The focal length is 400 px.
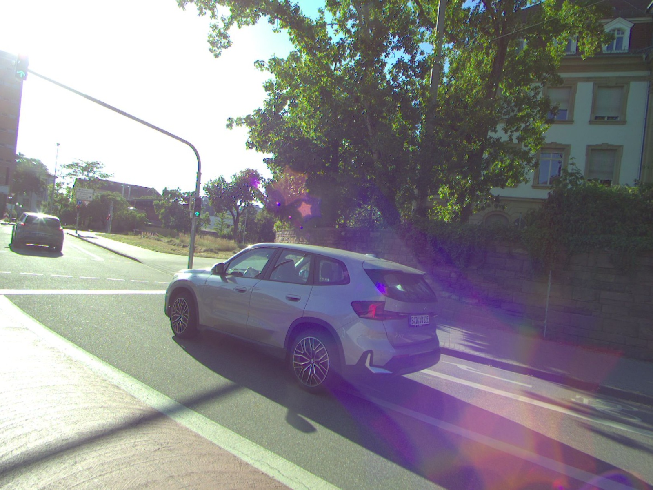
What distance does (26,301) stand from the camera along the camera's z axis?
7.38 m

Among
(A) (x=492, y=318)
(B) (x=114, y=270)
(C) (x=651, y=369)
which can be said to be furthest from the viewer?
(B) (x=114, y=270)

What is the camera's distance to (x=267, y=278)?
5.26 meters

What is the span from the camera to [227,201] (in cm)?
5541

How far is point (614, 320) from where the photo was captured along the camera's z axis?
8.75m

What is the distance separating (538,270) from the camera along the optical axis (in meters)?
9.67

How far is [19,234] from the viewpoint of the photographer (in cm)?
1786

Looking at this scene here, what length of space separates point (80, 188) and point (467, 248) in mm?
49261

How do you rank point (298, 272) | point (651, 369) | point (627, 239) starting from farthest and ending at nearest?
point (627, 239), point (651, 369), point (298, 272)

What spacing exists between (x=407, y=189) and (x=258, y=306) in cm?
805

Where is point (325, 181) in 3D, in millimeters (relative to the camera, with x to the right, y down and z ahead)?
(-42, -2661, 17578)

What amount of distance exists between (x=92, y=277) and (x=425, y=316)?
11.2 m

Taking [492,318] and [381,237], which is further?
[381,237]

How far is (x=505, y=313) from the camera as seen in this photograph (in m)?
10.2

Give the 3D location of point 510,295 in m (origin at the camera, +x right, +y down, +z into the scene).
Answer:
(4.64, 1.21, 10.14)

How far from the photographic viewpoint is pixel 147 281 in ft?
43.4

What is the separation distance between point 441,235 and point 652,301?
490 cm

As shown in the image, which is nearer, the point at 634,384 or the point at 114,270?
the point at 634,384

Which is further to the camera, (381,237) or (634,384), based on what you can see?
(381,237)

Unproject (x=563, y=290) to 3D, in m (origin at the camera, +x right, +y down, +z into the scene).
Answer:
(5.50, 1.02, 9.38)

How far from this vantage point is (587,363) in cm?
765

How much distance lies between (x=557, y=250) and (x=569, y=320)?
1.57 meters

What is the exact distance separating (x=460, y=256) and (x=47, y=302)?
967 centimetres
